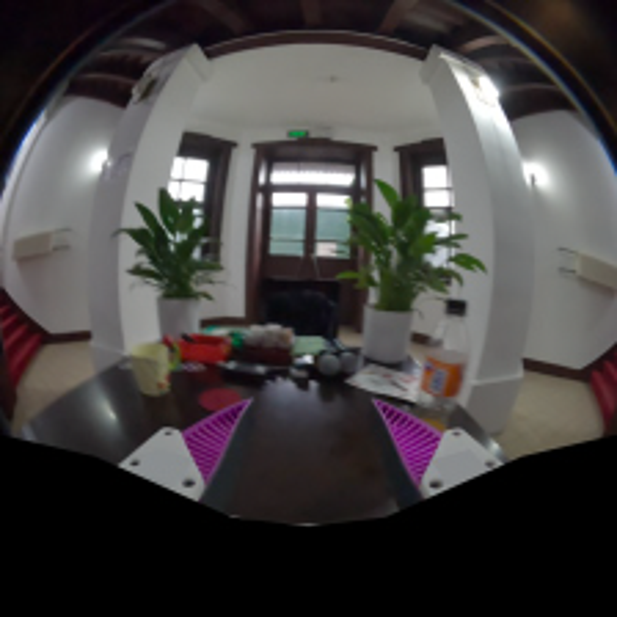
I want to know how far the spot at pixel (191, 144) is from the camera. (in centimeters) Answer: 272.2 cm
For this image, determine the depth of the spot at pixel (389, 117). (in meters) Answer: 2.432 m
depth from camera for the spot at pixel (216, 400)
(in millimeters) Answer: 432 mm
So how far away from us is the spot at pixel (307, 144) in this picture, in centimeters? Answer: 303.0 cm
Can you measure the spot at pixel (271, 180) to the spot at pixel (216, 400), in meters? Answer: 3.948 m
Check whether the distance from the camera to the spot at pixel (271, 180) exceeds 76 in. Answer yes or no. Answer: Yes
